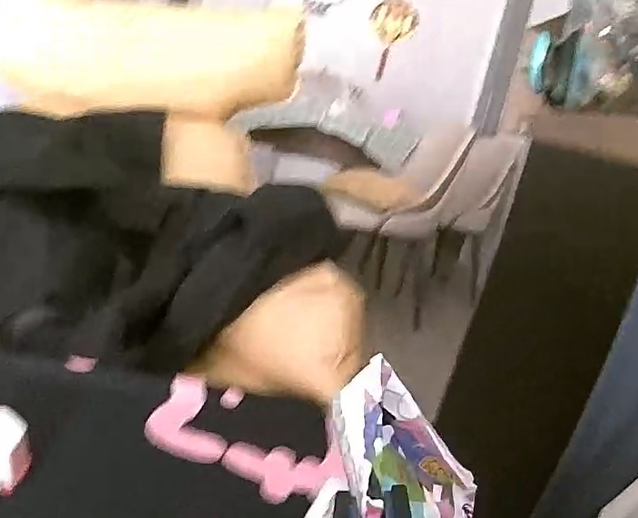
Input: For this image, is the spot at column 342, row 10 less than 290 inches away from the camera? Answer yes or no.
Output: yes
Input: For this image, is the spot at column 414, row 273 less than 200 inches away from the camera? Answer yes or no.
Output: yes
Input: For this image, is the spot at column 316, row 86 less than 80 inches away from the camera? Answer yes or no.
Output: no
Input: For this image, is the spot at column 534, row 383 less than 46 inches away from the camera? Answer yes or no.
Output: yes
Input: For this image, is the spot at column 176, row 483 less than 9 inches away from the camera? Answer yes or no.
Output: no
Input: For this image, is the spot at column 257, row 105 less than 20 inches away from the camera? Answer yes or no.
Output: no
